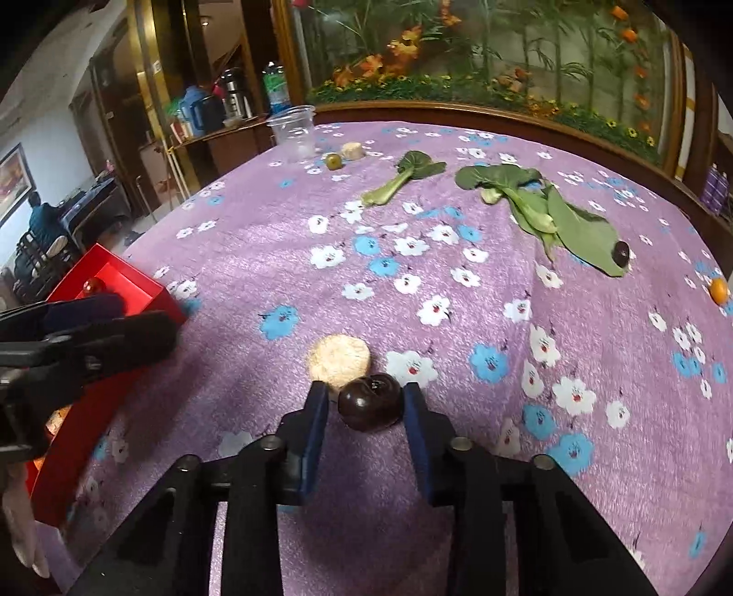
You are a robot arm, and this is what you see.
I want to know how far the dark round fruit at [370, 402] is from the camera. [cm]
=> 11.0 cm
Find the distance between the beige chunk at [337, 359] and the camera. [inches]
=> 5.0 in
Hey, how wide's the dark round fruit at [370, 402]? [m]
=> 0.027 m
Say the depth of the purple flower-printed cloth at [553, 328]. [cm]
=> 14.2 cm
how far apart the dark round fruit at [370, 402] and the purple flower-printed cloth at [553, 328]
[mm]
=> 120 mm
